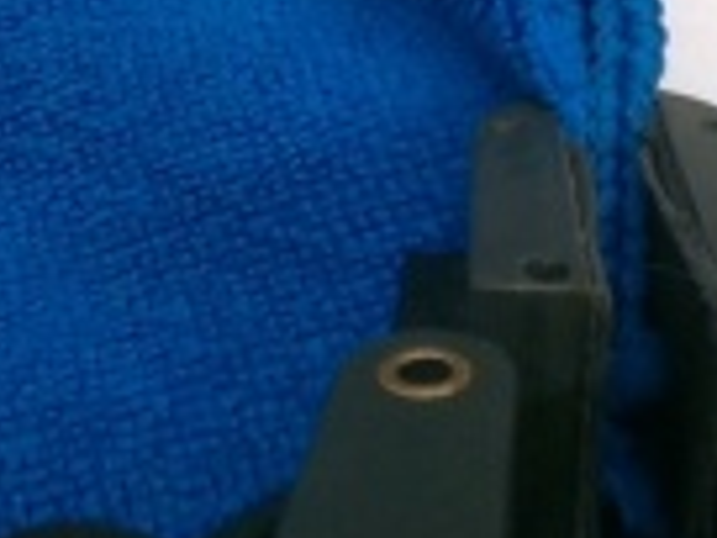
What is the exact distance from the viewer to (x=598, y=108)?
10.4 cm

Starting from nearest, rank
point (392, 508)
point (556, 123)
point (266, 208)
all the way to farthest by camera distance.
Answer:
point (392, 508), point (556, 123), point (266, 208)

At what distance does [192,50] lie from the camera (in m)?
0.139

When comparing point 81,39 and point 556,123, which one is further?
point 81,39

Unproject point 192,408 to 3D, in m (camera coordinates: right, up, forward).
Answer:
(-0.017, -0.014, 0.124)

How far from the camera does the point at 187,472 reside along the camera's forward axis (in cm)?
12.1

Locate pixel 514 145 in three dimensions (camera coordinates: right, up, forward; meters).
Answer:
(0.013, 0.011, 0.096)

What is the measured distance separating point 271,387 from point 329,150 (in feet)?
0.088

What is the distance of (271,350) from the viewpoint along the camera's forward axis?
12.7 centimetres

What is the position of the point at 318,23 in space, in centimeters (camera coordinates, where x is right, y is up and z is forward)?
(-0.5, 3.0, 13.7)

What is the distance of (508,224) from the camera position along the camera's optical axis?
0.275 ft

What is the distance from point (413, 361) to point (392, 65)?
0.212ft

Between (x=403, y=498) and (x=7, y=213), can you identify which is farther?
(x=7, y=213)

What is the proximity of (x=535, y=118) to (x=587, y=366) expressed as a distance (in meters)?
0.031

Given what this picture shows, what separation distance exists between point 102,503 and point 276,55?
0.174 feet

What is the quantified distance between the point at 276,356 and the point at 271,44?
0.037 metres

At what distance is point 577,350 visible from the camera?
7.7 centimetres

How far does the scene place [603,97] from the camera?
10.4 cm

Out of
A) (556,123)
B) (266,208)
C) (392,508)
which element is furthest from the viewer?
(266,208)

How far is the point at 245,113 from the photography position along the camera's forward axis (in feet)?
0.440

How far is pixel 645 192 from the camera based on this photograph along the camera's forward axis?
0.092m
